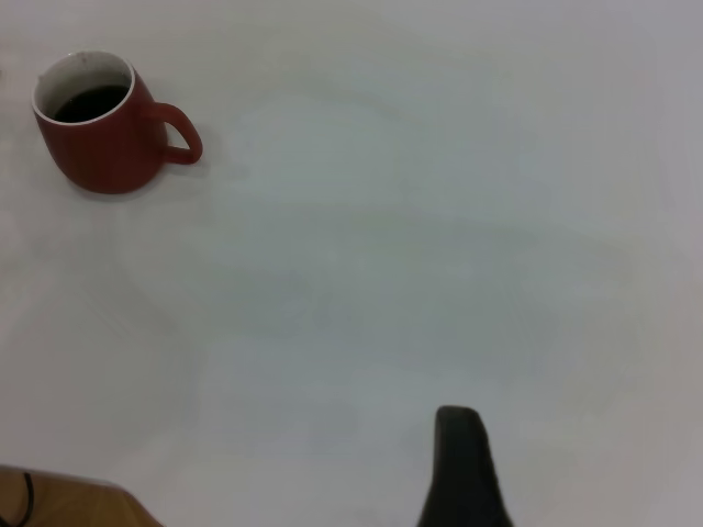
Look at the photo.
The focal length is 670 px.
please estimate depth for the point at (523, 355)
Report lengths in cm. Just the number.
51.1

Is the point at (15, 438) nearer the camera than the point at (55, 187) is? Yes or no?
Yes.

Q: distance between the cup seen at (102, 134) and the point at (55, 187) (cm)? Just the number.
10.1

